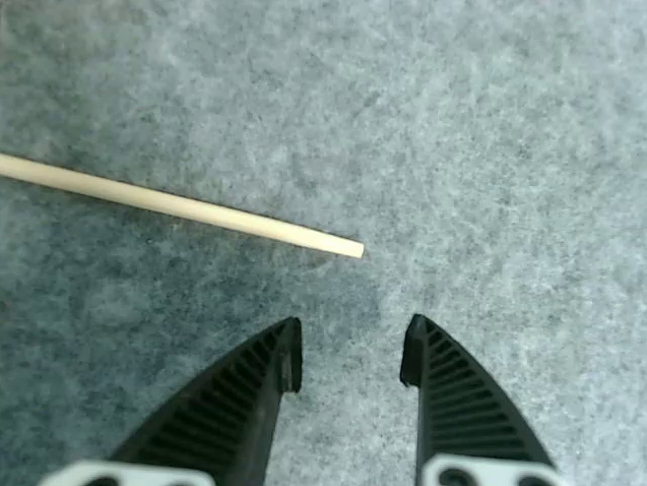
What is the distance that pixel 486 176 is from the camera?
0.491ft

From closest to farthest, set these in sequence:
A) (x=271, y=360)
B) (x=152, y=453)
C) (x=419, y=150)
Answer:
(x=152, y=453), (x=271, y=360), (x=419, y=150)

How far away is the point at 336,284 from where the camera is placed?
0.140 meters

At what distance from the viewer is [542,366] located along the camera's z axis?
0.145m

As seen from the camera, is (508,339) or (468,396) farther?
(508,339)

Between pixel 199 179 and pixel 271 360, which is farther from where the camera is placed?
pixel 199 179

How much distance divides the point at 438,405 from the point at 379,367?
0.049 meters

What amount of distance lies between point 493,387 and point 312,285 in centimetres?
6.1

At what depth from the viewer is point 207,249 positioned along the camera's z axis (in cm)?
13.5

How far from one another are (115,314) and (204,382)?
0.049m

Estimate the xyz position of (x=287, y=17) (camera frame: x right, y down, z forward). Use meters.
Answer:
(-0.011, -0.072, 0.147)

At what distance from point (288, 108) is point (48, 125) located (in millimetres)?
69

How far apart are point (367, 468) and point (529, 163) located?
0.110m

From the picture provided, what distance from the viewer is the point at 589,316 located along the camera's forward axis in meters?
0.149

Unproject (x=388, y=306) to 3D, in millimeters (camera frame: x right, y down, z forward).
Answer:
(20, 20, 141)

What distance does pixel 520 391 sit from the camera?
5.62 inches

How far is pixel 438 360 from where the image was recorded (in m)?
0.104

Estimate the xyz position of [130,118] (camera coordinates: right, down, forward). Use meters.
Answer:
(-0.057, -0.037, 0.137)

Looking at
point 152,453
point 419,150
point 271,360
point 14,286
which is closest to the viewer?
point 152,453

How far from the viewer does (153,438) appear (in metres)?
0.081

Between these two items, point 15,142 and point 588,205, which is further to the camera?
point 588,205

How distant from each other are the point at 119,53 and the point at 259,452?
0.120 m

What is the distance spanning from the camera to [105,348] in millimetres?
128
